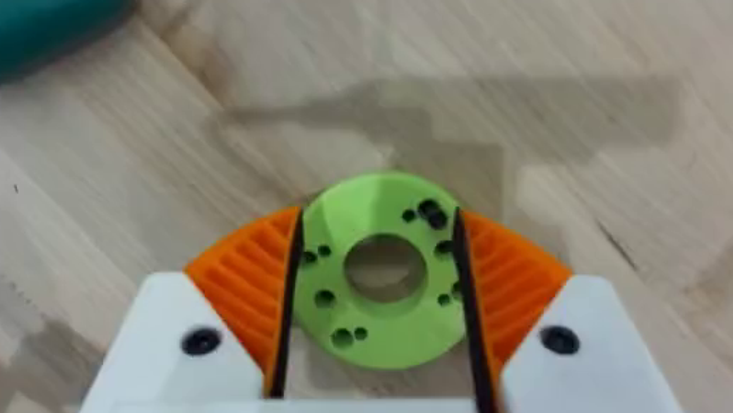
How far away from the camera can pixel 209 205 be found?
24.4cm

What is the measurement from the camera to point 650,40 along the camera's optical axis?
8.79 inches

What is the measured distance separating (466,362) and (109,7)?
8.84 inches

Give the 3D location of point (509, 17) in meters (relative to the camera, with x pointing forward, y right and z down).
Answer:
(0.225, 0.062, -0.083)

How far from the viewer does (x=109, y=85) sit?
0.783ft

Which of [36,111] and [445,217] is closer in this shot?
[445,217]

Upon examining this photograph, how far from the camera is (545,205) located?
0.236m

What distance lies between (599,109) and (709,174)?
5.8 cm

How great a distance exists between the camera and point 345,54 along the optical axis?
0.231 m

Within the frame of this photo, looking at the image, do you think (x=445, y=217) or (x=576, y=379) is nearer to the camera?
(x=576, y=379)

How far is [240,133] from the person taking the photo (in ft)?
0.783

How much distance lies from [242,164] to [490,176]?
115 millimetres

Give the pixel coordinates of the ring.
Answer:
(334, 310)

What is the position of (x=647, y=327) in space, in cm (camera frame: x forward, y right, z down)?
(24.2, 13.2, 5.7)

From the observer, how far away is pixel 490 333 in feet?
0.517

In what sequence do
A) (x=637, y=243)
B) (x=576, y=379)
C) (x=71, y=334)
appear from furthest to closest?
(x=71, y=334) > (x=637, y=243) > (x=576, y=379)

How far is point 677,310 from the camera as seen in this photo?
9.44 inches

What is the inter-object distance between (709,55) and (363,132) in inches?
6.06
